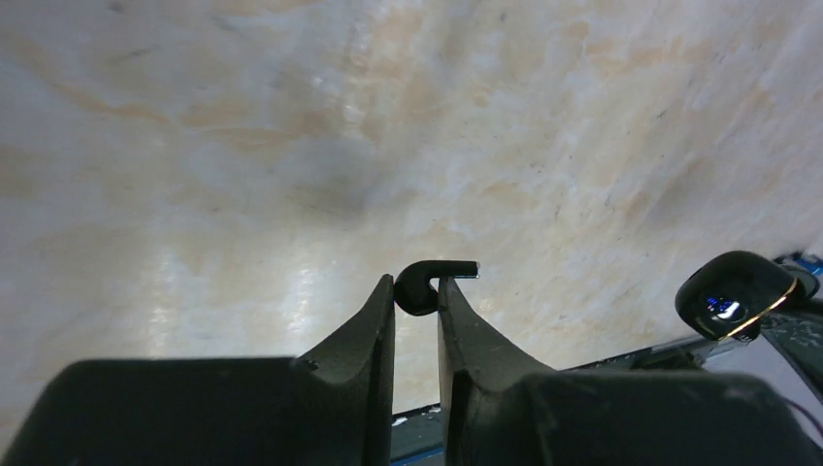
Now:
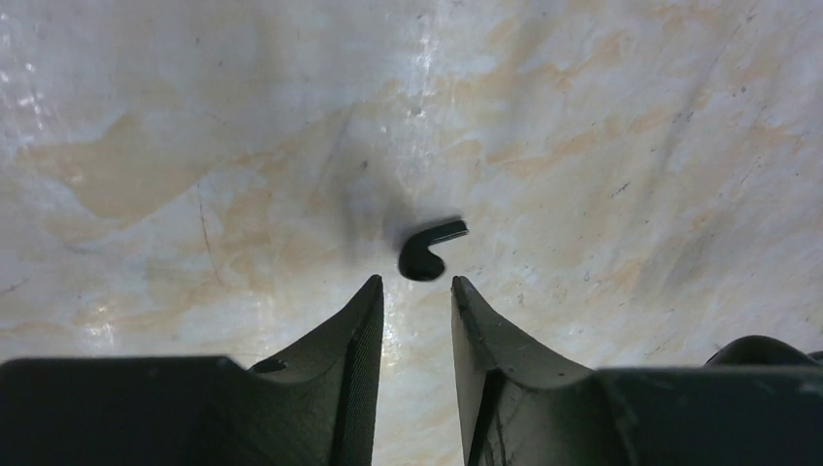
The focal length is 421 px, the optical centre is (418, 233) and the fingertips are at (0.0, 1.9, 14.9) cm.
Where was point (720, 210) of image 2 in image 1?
[708, 160]
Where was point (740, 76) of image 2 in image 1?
[762, 31]
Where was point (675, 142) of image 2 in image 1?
[705, 80]
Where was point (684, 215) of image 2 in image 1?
[687, 157]
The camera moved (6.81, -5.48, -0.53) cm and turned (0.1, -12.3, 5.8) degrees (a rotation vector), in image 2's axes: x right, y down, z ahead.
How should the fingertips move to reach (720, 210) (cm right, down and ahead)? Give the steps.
Same point in image 1: (708, 160)
Lens distortion: small
Without the rotation = (708, 160) rotated by (-0.1, 12.3, -5.8) degrees = (855, 106)
Shift in x = 855 - 720 = 135 px
Pixels from centre = 855 - 418 = 437 px
Depth = (focal length · move right - pixels from centre · move ahead) / shift = (421 · 6.81 - 437 · (-0.53)) / 135 = (2867.01 - (-231.61)) / 135 = 3098.62 / 135 = 23.0 cm
Right of the camera ≈ 16.8 cm
Down from the camera ≈ -1.3 cm
Offset = (right, down, depth) - fingertips = (16.8, -1.3, 23.0) - (0.0, 1.9, 14.9) = (16.8, -3.2, 8.1) cm
If I closed now, would that point be between the fingertips? no
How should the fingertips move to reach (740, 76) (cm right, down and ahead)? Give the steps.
Same point in image 1: (762, 31)
Lens distortion: small
Without the rotation = (762, 31) rotated by (-0.1, 12.3, -5.8) degrees = (917, -63)
Shift in x = 917 - 740 = 177 px
Pixels from centre = 917 - 418 = 499 px
Depth = (focal length · move right - pixels from centre · move ahead) / shift = (421 · 6.81 - 499 · (-0.53)) / 177 = (2867.01 - (-264.47)) / 177 = 3131.48 / 177 = 17.7 cm
Right of the camera ≈ 13.7 cm
Down from the camera ≈ -6.7 cm
Offset = (right, down, depth) - fingertips = (13.7, -6.7, 17.7) - (0.0, 1.9, 14.9) = (13.7, -8.6, 2.8) cm
If I closed now, would that point be between the fingertips? no
